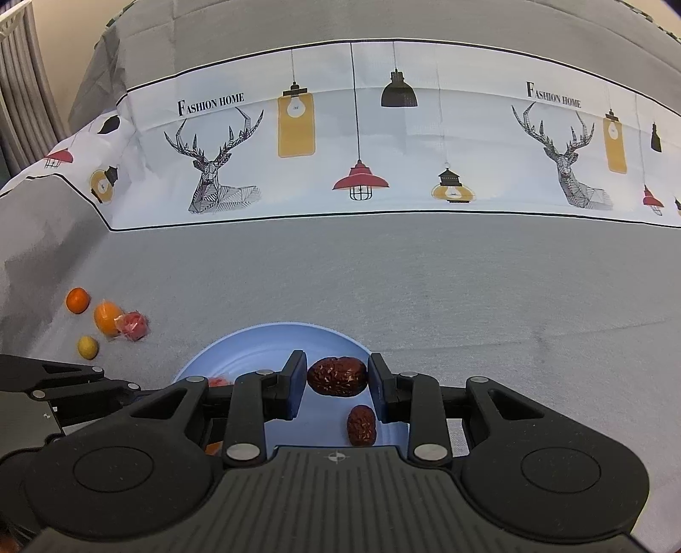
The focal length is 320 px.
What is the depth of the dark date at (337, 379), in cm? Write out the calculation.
Physical span ≈ 1.7 cm
Edges: (337, 357), (337, 396)
Span in the image = 396 - 357 = 39 px
Distance from the camera = focal length × physical span / span in the image = 320 × 1.7 / 39 = 13.9 cm
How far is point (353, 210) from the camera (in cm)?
43.3
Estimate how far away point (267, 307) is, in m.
0.329
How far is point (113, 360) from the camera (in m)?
0.289
